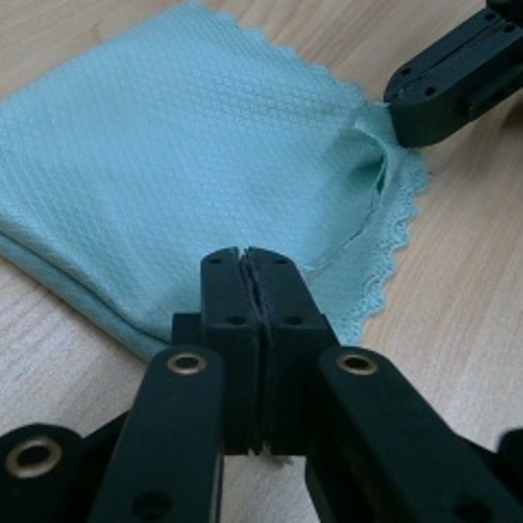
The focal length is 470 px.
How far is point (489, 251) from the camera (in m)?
0.155
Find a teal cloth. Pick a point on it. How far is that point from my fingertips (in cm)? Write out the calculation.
Where the fingertips would meet: pixel (236, 293), depth ≈ 11.4 cm
Teal cloth: pixel (190, 147), depth ≈ 14.5 cm
Forward = object depth - fingertip depth = 14.5 - 11.4 = 3.1 cm
Right of the fingertips ≈ -1.1 cm
Down from the fingertips ≈ -4.3 cm
Total distance = √(forward² + right² + down²) = √(3.1² + (-1.1)² + (-4.3)²) = 5.4 cm
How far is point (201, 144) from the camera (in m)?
0.147
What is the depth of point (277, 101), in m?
0.164
